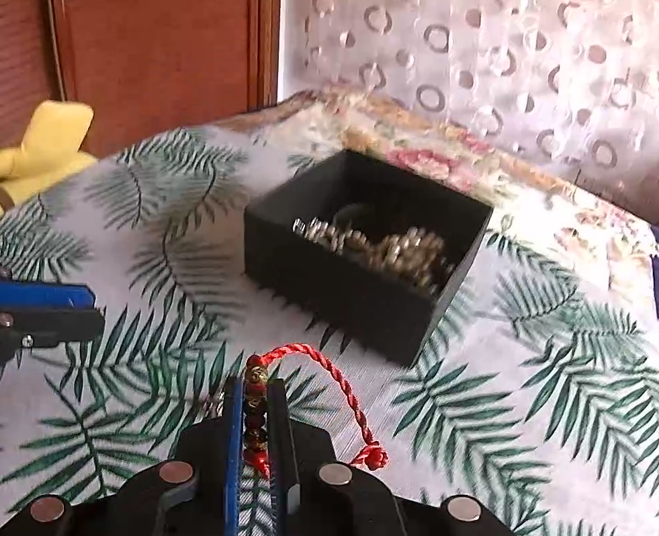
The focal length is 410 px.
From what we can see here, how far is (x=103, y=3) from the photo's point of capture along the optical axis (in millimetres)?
706

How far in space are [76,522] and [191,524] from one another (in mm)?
23

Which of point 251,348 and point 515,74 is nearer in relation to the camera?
point 251,348

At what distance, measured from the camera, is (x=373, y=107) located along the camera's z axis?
4.572ft

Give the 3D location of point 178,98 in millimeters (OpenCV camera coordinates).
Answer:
(-418, -498, 1069)

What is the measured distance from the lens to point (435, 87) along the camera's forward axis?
1936mm

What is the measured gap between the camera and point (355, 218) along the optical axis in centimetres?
33.4

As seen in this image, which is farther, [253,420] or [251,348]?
[251,348]

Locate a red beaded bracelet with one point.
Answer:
(327,381)

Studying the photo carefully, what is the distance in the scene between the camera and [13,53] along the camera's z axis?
1.941ft

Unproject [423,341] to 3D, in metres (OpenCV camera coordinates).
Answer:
(0.054, 0.041, 0.229)

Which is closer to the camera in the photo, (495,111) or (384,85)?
(495,111)

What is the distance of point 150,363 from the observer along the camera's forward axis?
0.710ft

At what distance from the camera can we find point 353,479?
7.7 cm

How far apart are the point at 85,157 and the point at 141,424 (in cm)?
61.1

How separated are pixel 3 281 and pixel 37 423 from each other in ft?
0.276

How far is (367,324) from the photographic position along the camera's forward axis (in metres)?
0.235

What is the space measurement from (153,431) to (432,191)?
0.818 ft
